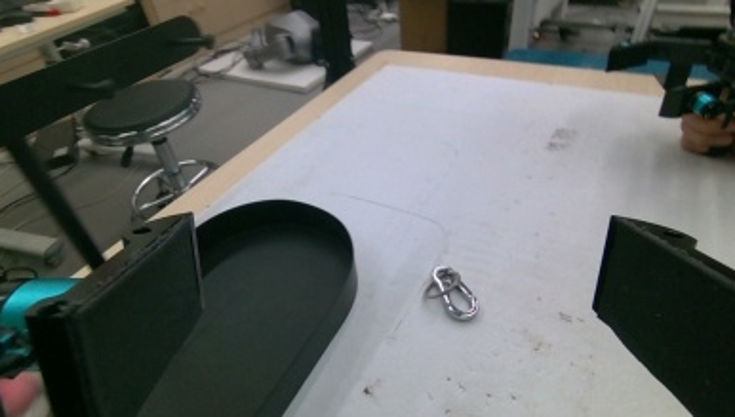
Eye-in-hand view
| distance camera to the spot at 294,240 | 37 cm |
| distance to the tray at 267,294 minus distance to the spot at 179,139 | -157 cm |
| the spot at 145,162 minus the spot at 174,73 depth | -79 cm |
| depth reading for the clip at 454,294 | 31 cm |
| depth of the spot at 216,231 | 36 cm |
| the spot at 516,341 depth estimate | 28 cm |
